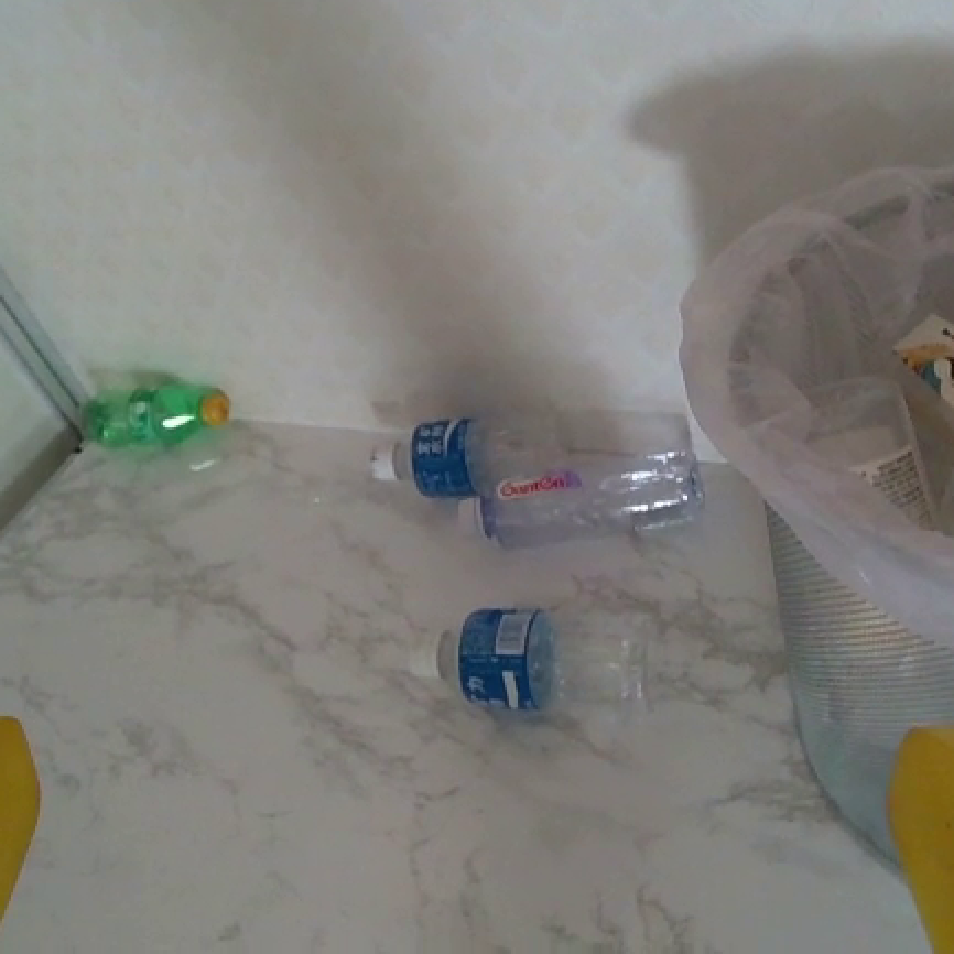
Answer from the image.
Operator: How much jaw opening does the bottle at pixel (161, 415) require?
Robot: 2.4 inches
